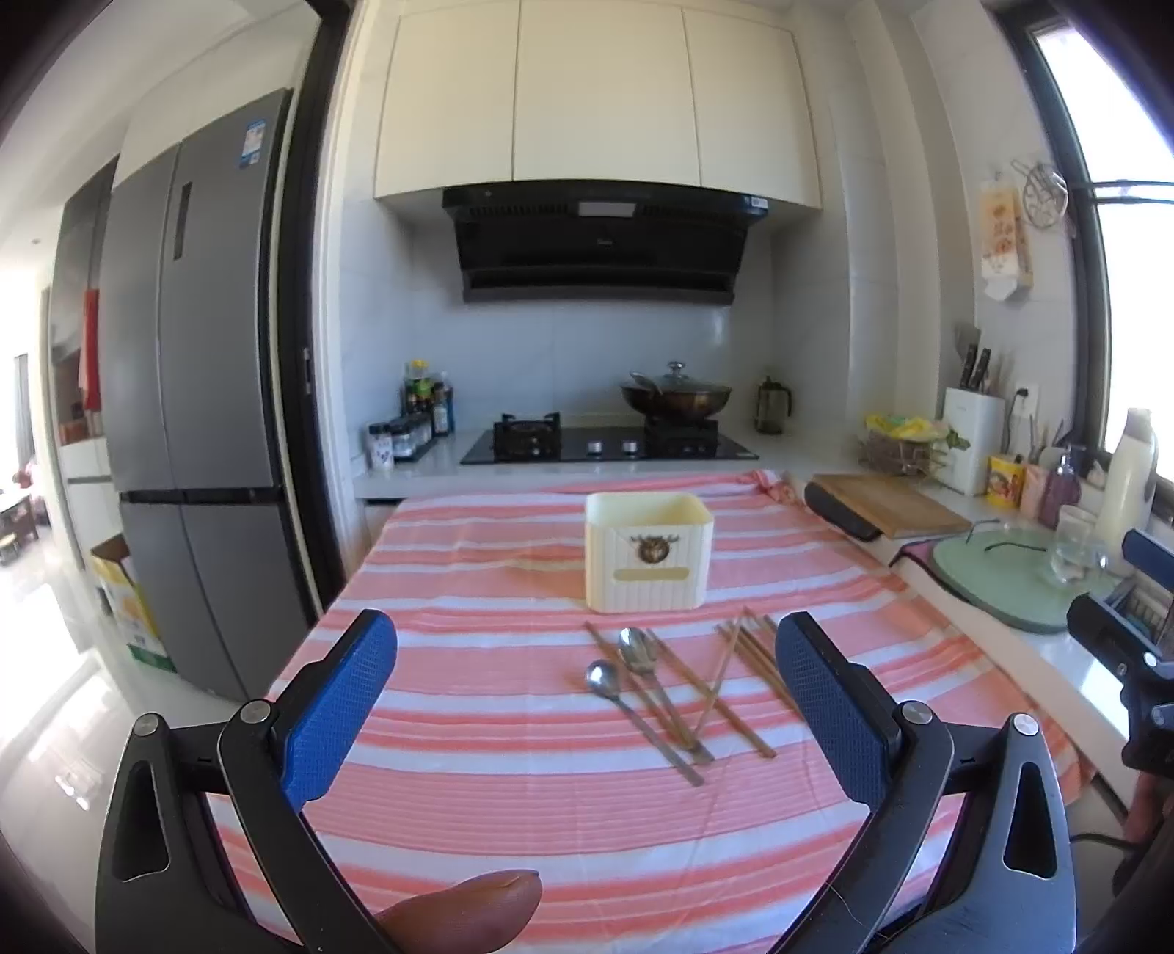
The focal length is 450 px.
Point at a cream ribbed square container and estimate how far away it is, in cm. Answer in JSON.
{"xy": [650, 541], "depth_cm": 54.6}
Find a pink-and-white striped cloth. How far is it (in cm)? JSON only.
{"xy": [483, 759], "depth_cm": 34.3}
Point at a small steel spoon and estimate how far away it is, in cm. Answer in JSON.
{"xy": [601, 677], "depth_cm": 43.5}
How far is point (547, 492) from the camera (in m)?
0.968
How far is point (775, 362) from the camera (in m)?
1.481
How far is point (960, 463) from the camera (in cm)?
82.3
